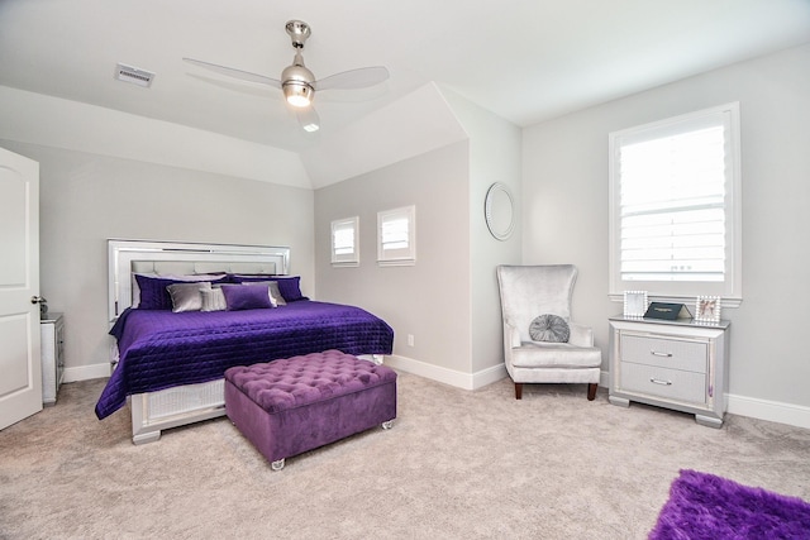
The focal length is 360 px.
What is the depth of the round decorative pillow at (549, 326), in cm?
347.3
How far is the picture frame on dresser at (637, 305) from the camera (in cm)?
312.9
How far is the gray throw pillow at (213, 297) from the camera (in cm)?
356.1
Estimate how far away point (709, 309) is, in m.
2.816
